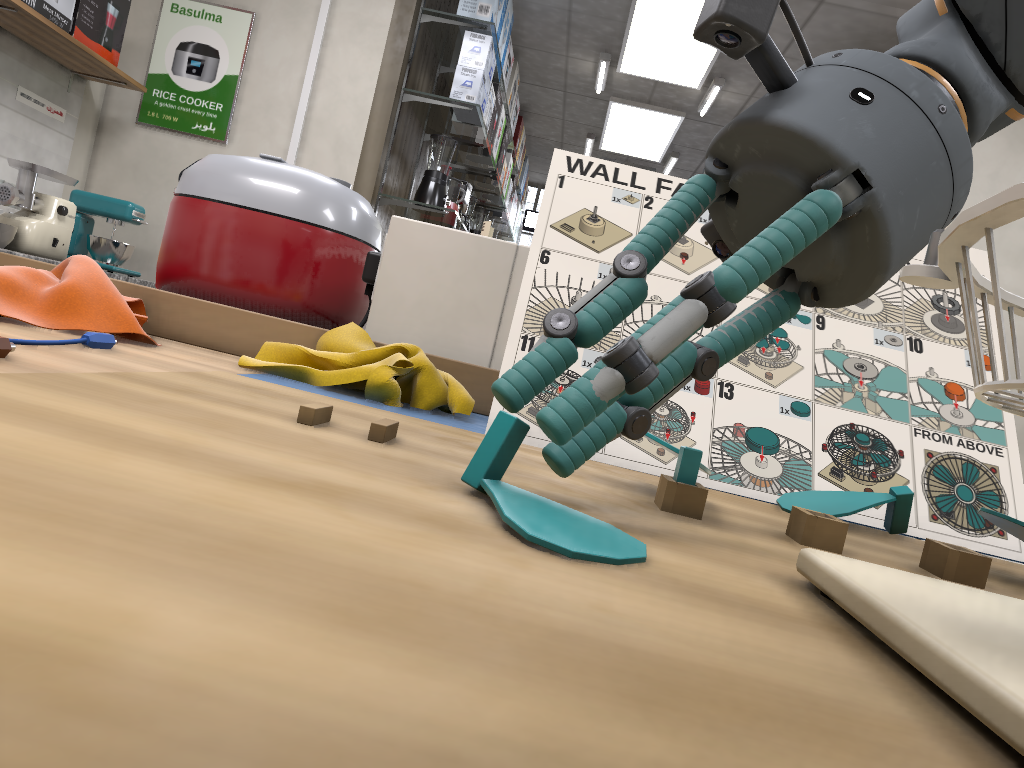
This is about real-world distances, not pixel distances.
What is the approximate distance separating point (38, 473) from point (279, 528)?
0.199 ft

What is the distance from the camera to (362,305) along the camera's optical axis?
1.118m

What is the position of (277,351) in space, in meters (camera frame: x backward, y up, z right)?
(-0.706, 0.031, -0.227)

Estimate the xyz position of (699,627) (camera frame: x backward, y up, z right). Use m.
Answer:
(-0.182, -0.061, 0.047)

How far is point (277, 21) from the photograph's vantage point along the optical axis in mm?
3510

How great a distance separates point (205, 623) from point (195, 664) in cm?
1.5

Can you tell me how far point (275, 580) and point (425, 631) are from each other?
0.033 metres

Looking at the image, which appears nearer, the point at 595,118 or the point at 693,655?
the point at 693,655

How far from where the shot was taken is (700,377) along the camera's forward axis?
1.050 feet

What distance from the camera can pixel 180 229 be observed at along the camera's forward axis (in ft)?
3.321

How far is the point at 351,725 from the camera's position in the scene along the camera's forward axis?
10.1cm

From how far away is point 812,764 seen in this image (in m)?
0.122

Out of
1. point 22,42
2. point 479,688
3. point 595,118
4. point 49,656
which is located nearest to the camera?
point 49,656

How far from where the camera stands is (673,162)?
239.51 inches

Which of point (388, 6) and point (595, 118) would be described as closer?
point (388, 6)

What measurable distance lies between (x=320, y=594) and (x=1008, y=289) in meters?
4.004

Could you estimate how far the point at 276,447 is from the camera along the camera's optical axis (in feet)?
0.930

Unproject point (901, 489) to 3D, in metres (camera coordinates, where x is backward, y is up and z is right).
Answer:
(-0.468, -0.068, 0.250)

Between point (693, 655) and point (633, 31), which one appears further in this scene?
point (633, 31)

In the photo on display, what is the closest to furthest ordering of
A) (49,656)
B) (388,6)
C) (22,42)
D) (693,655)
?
1. (49,656)
2. (693,655)
3. (22,42)
4. (388,6)

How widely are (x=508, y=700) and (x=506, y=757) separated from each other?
17 mm

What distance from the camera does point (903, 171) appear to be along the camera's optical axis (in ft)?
0.938

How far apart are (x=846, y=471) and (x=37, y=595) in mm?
555
